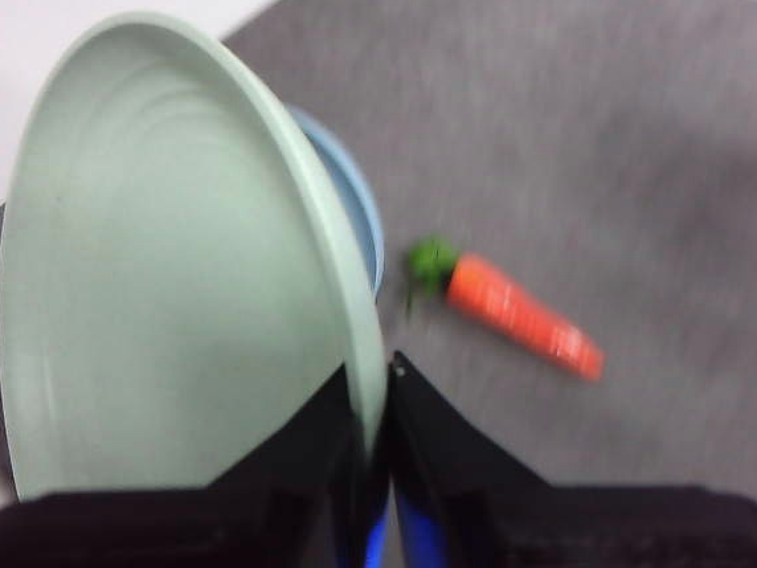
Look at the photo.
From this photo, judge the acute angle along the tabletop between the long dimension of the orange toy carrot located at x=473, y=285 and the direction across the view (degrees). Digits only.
35
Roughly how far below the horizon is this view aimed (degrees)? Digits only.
58
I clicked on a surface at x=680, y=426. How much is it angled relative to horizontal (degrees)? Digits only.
0
